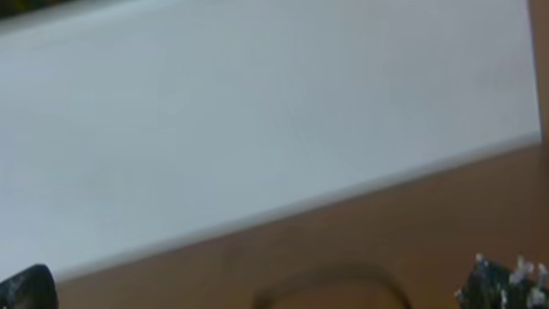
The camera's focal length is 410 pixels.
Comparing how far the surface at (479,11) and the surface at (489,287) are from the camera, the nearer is the surface at (489,287).
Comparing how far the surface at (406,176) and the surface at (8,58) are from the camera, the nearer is the surface at (8,58).
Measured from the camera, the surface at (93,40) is 545 millimeters away.
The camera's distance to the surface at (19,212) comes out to 585 millimeters.
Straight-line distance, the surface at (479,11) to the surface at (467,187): 270 millimeters.
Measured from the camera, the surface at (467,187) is 585 millimeters away.
